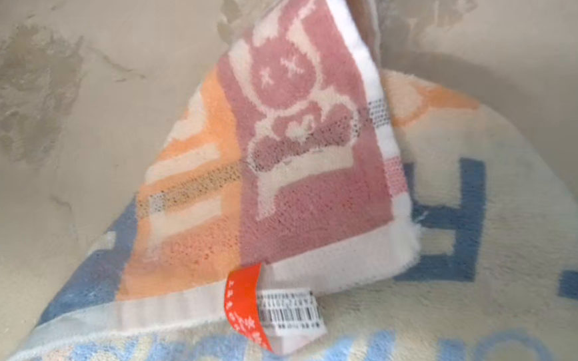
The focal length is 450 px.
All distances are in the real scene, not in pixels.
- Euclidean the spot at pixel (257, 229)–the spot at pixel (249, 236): 4mm
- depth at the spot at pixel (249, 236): 177mm
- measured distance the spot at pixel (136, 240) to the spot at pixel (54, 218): 72mm
